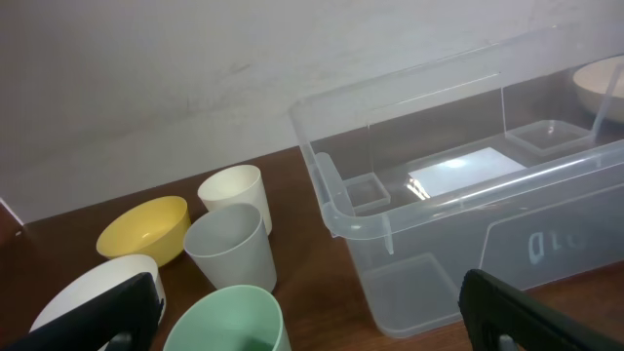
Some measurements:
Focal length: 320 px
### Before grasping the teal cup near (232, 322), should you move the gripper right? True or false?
False.

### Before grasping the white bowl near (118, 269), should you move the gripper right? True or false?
False.

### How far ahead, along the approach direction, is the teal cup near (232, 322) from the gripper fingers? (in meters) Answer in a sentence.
The approach depth from the fingertips to the teal cup near (232, 322) is about 0.091 m.

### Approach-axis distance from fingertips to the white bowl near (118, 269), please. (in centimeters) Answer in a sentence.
Along where the gripper points, the separation between its tips and the white bowl near (118, 269) is 20.2 cm.

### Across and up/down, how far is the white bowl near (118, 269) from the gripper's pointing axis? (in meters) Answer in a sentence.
The sideways and vertical offset from the gripper's axis to the white bowl near (118, 269) is 0.221 m to the left and 0.180 m down.

